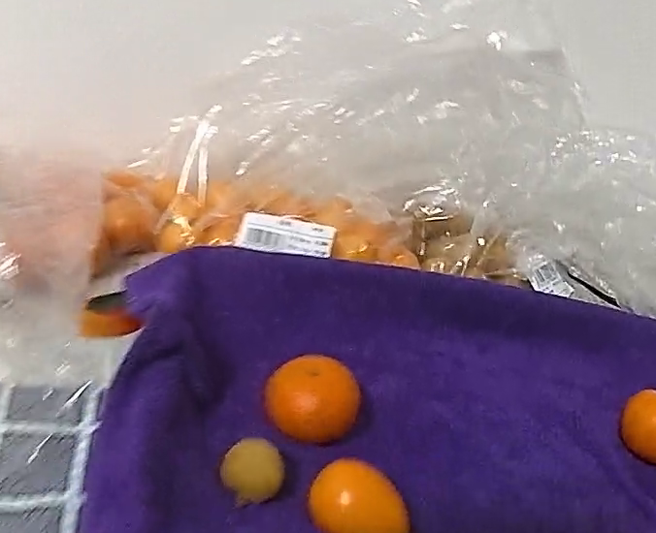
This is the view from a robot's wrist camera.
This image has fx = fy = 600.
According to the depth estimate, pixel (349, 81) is thirty-nine centimetres from the camera.
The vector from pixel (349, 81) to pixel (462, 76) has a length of eight centimetres.
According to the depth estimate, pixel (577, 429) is thirty centimetres from the camera.
